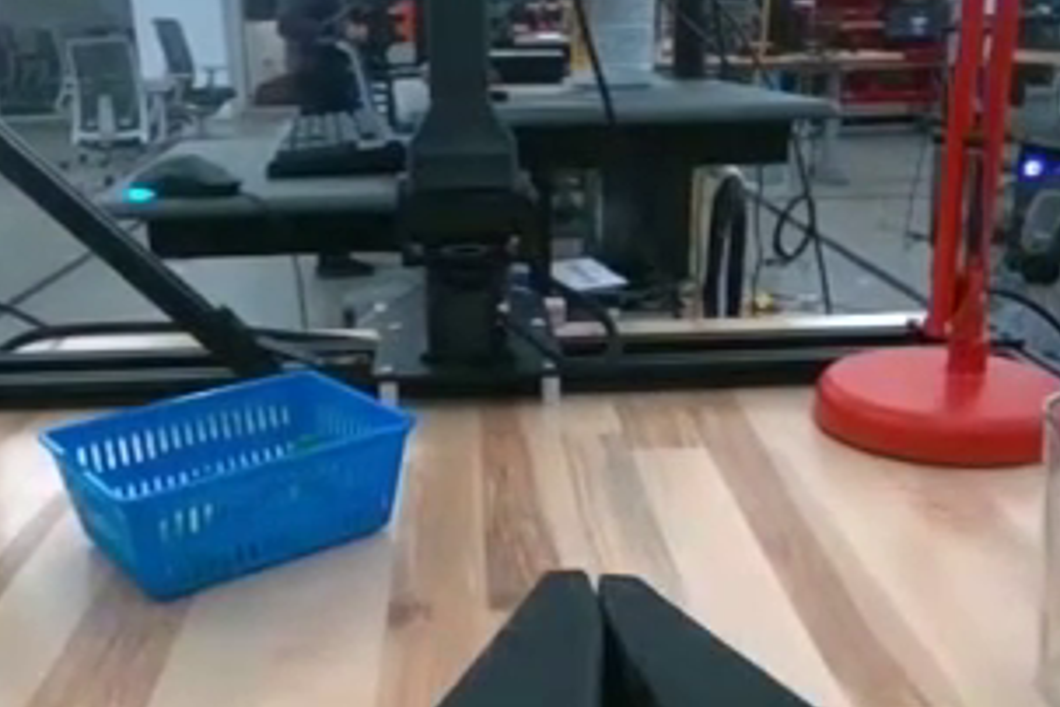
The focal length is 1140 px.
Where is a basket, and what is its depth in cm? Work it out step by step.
Position in the image: (232, 477)
Edge pixels: (83, 520), (403, 444)
Span in the image = √((403 - 83)² + (520 - 444)²) = 329 px
True span ≈ 15.2 cm
Distance from the camera = focal length · true span / span in the image = 1140 · 15.2 / 329 = 52.7 cm
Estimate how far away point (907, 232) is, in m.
3.721
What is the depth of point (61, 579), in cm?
52.8
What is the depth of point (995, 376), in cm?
69.1
